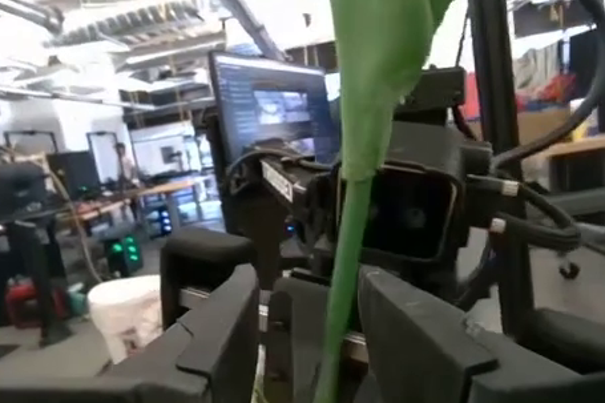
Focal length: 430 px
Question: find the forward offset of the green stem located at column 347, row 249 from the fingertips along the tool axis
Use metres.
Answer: 0.028 meters

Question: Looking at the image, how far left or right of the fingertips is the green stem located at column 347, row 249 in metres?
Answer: right 0.012 meters

